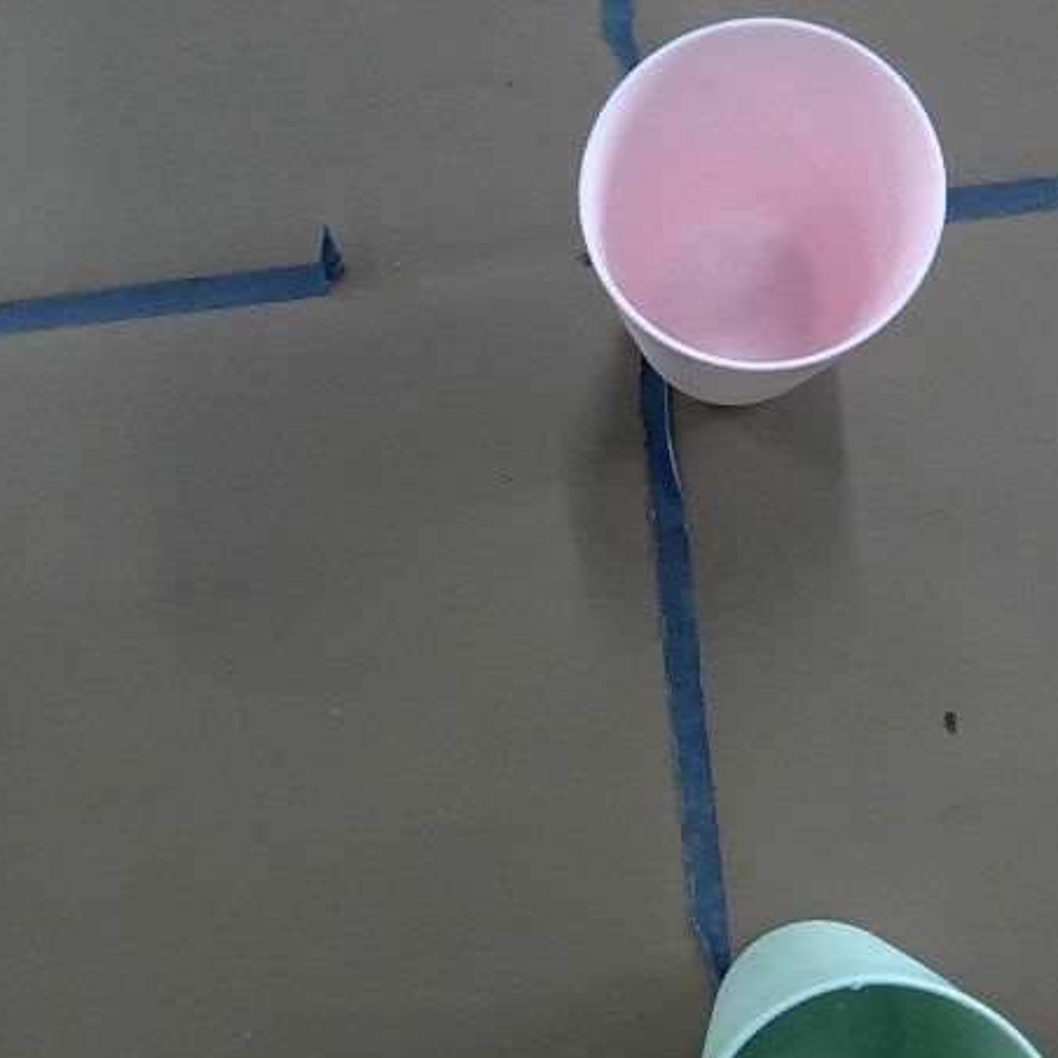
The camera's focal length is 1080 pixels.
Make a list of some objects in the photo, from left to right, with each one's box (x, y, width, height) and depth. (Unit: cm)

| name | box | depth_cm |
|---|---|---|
| pink plastic cup | [578, 19, 368, 386] | 29.3 |
| blue tape | [641, 358, 89, 625] | 29.9 |

